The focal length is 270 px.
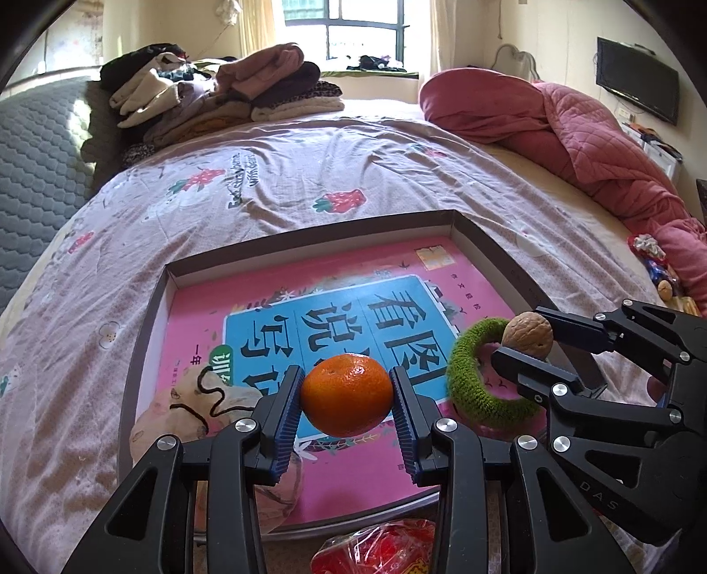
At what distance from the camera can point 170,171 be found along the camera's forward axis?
0.467 metres

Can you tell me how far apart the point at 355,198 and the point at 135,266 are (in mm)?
296

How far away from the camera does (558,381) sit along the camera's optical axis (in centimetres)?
9.4

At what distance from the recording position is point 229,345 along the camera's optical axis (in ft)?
0.613

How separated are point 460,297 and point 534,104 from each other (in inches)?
29.49

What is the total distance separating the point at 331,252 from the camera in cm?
25.4

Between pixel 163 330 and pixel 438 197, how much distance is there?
0.362 m

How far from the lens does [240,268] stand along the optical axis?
0.239 metres

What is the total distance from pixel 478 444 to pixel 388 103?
58.99 inches

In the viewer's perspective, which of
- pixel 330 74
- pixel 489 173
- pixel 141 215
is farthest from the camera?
pixel 330 74

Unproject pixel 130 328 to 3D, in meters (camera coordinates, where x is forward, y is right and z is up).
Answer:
(0.193, -0.205, -0.024)

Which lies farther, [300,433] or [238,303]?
[238,303]

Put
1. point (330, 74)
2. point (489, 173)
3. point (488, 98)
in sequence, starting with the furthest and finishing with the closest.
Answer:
1. point (330, 74)
2. point (488, 98)
3. point (489, 173)

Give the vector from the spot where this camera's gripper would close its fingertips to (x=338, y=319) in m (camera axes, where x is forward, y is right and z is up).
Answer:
(0.070, -0.008, 0.022)

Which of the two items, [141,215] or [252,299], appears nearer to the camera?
[252,299]

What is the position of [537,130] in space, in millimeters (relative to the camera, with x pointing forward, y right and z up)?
(492, 505, 463)

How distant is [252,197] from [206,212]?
0.068 meters

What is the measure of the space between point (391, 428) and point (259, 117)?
113.3 cm

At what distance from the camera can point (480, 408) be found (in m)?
0.127

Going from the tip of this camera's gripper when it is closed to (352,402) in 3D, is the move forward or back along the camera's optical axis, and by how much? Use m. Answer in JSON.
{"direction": "back", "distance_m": 0.034}

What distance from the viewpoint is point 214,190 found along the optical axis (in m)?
0.369

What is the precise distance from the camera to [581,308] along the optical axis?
0.643 ft

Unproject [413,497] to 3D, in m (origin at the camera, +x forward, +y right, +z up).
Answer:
(0.113, 0.033, -0.102)

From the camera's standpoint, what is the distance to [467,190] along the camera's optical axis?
0.355 m

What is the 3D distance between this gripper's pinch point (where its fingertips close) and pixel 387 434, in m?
0.045

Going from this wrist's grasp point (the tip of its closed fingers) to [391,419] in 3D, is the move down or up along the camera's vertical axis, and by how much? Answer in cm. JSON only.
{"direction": "down", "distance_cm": 3.2}

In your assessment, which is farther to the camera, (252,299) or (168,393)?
(252,299)
